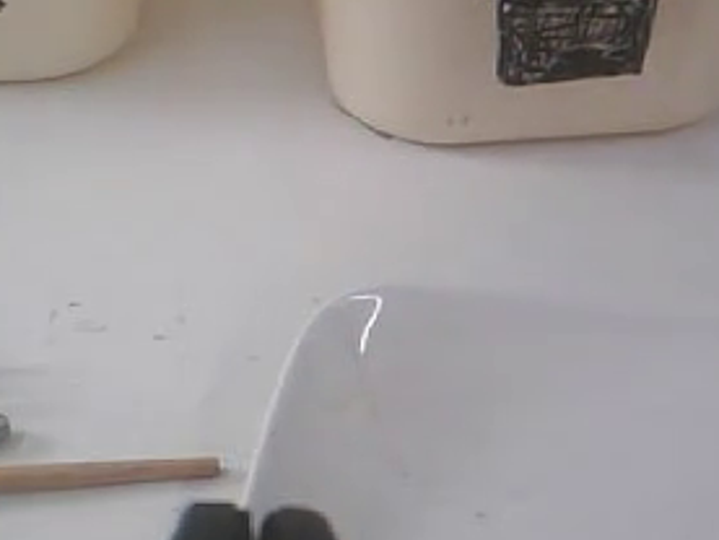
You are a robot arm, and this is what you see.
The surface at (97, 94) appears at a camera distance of 53.9 cm.
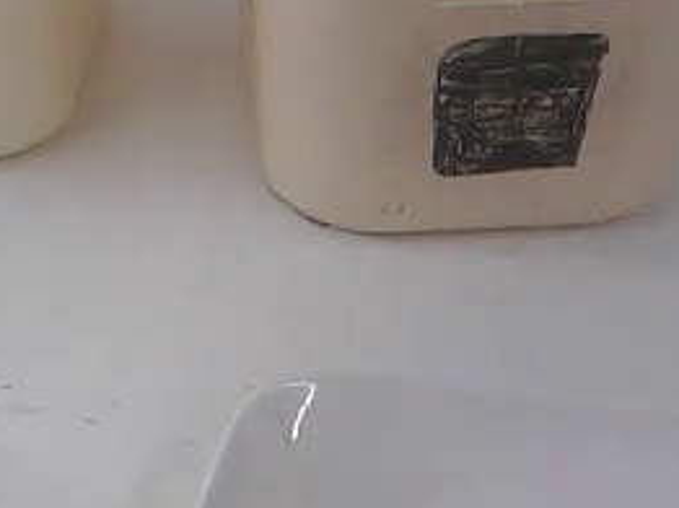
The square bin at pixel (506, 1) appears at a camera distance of 42.9 cm.
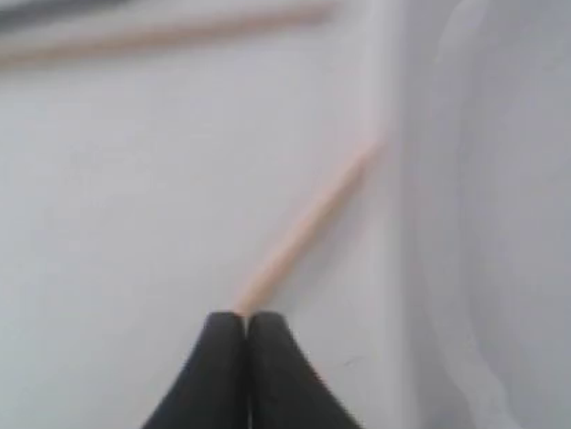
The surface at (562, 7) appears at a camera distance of 24.3 cm.
